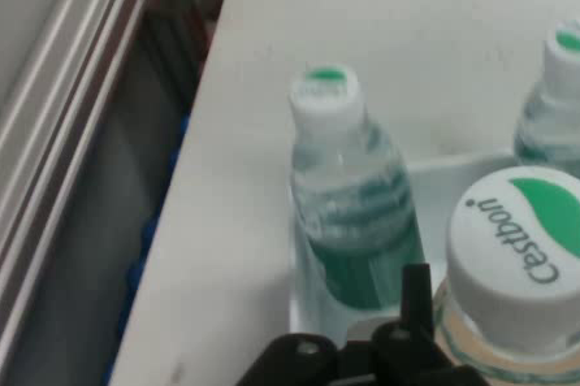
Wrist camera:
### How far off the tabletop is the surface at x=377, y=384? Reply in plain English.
Its height is 30.3 cm.

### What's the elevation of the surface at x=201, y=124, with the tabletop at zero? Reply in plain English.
It's 0.0 cm up.

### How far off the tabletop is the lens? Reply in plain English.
It's 42.7 cm up.

